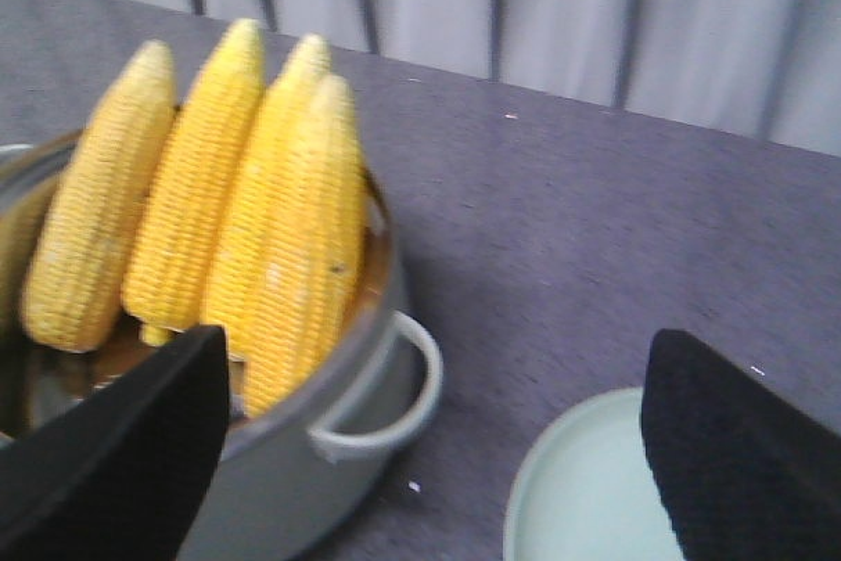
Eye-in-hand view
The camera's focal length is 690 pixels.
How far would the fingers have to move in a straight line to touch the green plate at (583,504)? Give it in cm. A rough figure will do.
Roughly 31 centimetres

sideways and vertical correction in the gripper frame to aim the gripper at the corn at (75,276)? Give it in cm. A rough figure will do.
20 centimetres to the left, 10 centimetres down

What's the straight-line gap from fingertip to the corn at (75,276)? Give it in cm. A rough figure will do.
Roughly 33 centimetres

